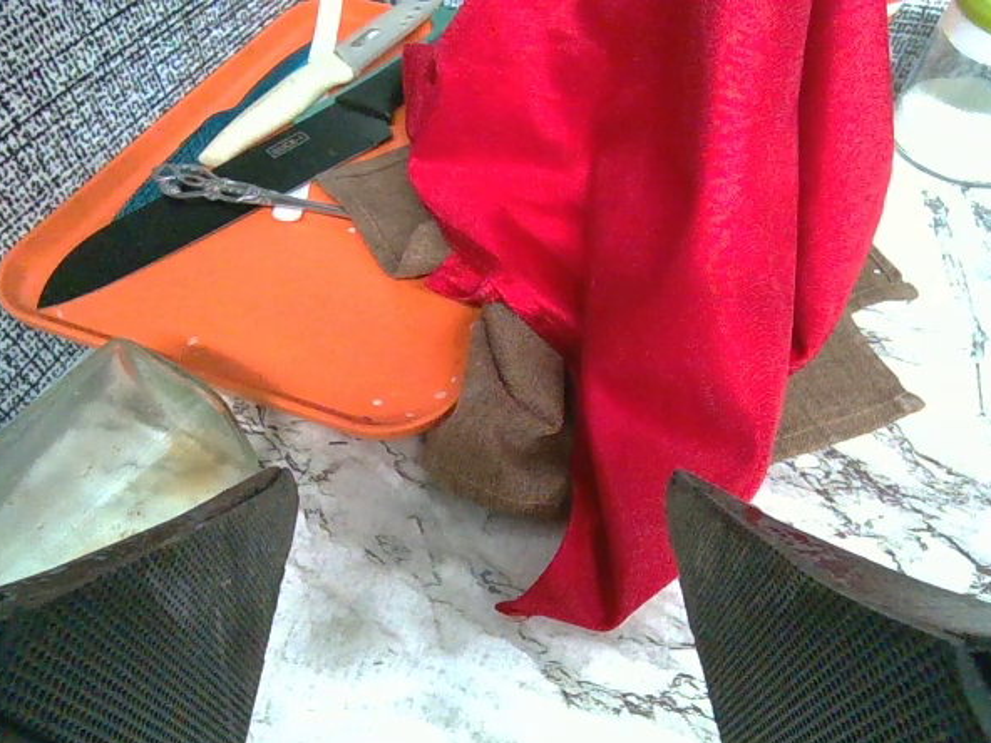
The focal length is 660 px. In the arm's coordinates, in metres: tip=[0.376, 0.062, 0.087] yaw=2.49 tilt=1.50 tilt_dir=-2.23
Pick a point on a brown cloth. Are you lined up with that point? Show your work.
Brown cloth: pixel (498, 452)
Where the gripper would land, going straight down: (459, 605)
Error right in the picture ~ 0.012 m
Error up in the picture ~ 0.043 m
Picture right, in the arm's axes = (cos(yaw), sin(yaw)) = (cos(2.49), sin(2.49)) = (-0.795, 0.606)
Picture up, in the arm's axes = (-sin(yaw), cos(yaw)) = (-0.606, -0.795)
Move = error right * picture right + error up * picture up = 0.012 * (-0.795, 0.606) + 0.043 * (-0.606, -0.795) = (-0.036, -0.027) m
New position = tip + move = (0.376, 0.062) + (-0.036, -0.027) = (0.340, 0.035) m
Distance to move = sqrt((-0.036)**2 + (-0.027)**2) = 0.045 m
Lined up (within 0.02 m)? 0.045 >= 0.02, so no
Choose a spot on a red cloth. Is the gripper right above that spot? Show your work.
Red cloth: pixel (646, 174)
Where the gripper would land, going straight down: (459, 605)
Error right in the picture ~ 0.057 m
Error up in the picture ~ 0.106 m
Picture right, in the arm's axes = (cos(yaw), sin(yaw)) = (cos(2.49), sin(2.49)) = (-0.795, 0.606)
Picture up, in the arm's axes = (-sin(yaw), cos(yaw)) = (-0.606, -0.795)
Move = error right * picture right + error up * picture up = 0.057 * (-0.795, 0.606) + 0.106 * (-0.606, -0.795) = (-0.110, -0.050) m
New position = tip + move = (0.376, 0.062) + (-0.110, -0.050) = (0.266, 0.012) m
Distance to move = sqrt((-0.110)**2 + (-0.050)**2) = 0.121 m
Lined up (within 0.02 m)? 0.121 >= 0.02, so no
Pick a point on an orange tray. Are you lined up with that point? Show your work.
Orange tray: pixel (282, 313)
Where the gripper would land, going straight down: (459, 605)
Error right in the picture ~ -0.079 m
Error up in the picture ~ 0.126 m
Picture right, in the arm's axes = (cos(yaw), sin(yaw)) = (cos(2.49), sin(2.49)) = (-0.795, 0.606)
Picture up, in the arm's axes = (-sin(yaw), cos(yaw)) = (-0.606, -0.795)
Move = error right * picture right + error up * picture up = -0.079 * (-0.795, 0.606) + 0.126 * (-0.606, -0.795) = (-0.014, -0.148) m
New position = tip + move = (0.376, 0.062) + (-0.014, -0.148) = (0.362, -0.086) m
Distance to move = sqrt((-0.014)**2 + (-0.148)**2) = 0.149 m
Lined up (within 0.02 m)? 0.149 >= 0.02, so no
